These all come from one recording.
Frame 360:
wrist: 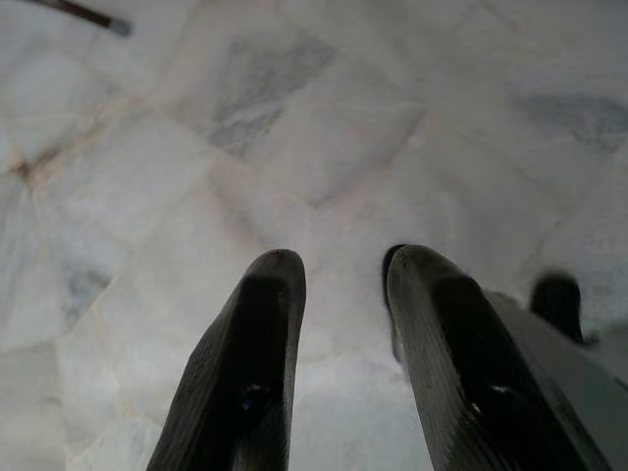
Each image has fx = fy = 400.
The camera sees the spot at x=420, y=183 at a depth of 26.1 inches.
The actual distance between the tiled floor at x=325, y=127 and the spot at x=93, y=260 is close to 18.6 inches.
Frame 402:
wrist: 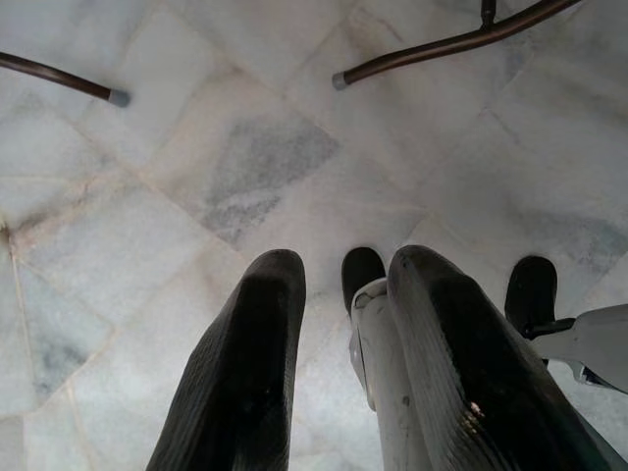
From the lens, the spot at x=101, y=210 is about 27.4 inches away.
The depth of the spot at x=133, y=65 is 27.7 inches.
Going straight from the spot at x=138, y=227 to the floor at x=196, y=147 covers 6.6 inches.
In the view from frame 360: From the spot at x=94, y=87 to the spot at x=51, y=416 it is 24.0 inches.
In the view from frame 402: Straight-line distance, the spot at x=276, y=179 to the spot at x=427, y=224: 10.2 inches.
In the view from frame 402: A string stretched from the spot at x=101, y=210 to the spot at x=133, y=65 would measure 10.2 inches.
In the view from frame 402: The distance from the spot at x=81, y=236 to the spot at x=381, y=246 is 20.2 inches.
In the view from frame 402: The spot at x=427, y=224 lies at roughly 26.1 inches from the camera.
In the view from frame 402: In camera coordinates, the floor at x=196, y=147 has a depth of 27.1 inches.
